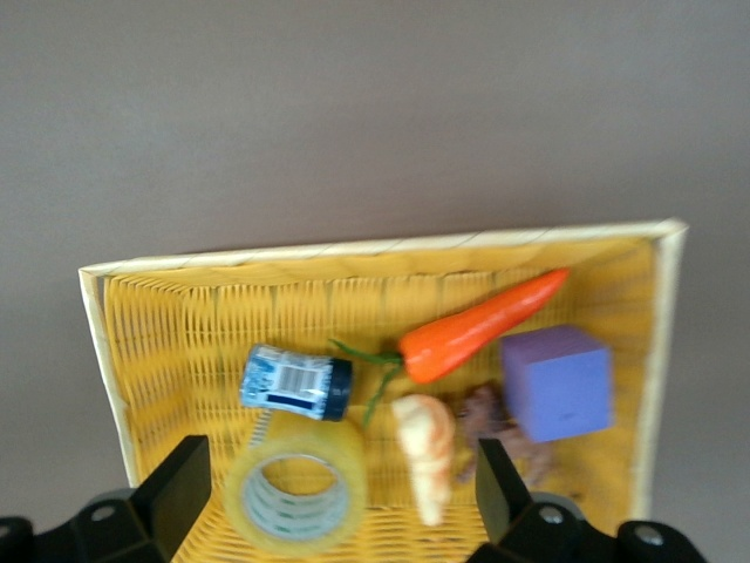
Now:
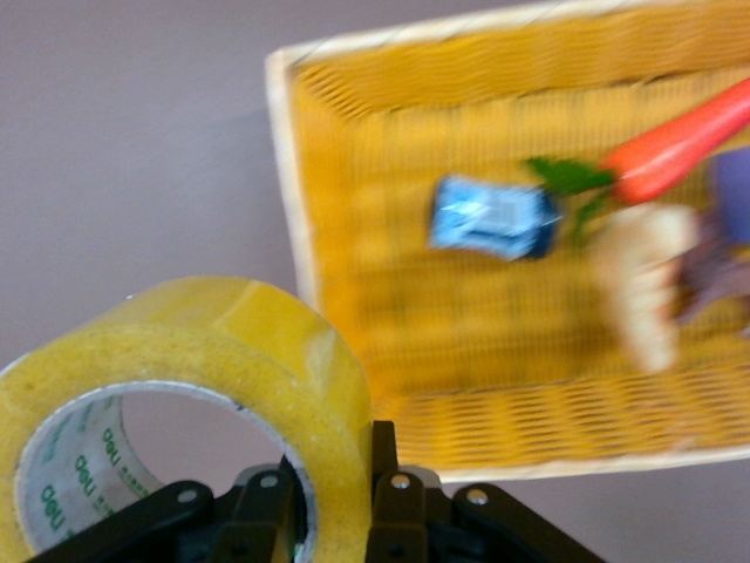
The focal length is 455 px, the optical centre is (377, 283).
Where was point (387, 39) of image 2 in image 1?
[183, 262]
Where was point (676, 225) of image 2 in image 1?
[421, 437]
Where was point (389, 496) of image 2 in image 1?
on the gripper
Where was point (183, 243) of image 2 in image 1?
[34, 376]
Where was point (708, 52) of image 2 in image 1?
[487, 264]
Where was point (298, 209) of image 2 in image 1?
[112, 389]
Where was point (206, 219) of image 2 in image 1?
[55, 358]
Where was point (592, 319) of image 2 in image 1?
[398, 461]
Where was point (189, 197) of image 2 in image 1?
[38, 339]
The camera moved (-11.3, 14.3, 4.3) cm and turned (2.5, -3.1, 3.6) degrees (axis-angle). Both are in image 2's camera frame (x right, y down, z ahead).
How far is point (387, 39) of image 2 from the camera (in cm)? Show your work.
In image 1: (183, 262)
Lens distortion: small
Without the rotation = (183, 262) rotated by (-2.5, 3.1, -3.6) degrees = (211, 293)
Disparity in y = 293 - 39 = 254 px
Pixels from centre = 293 - 283 = 10 px
Depth = (focal length · move down - pixels from centre · move ahead) / disparity = (455 · 14.3 - 10 · 4.3) / 254 = (6506.5 - 43) / 254 = 6463.5 / 254 = 25.4 cm
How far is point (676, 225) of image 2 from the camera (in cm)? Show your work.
In image 1: (421, 437)
Lens distortion: small
Without the rotation = (421, 437) rotated by (-2.5, 3.1, -3.6) degrees = (457, 457)
Disparity in y = 457 - 225 = 232 px
Pixels from centre = 457 - 283 = 174 px
Depth = (focal length · move down - pixels from centre · move ahead) / disparity = (455 · 14.3 - 174 · 4.3) / 232 = (6506.5 - 748.2) / 232 = 5758.3 / 232 = 24.8 cm
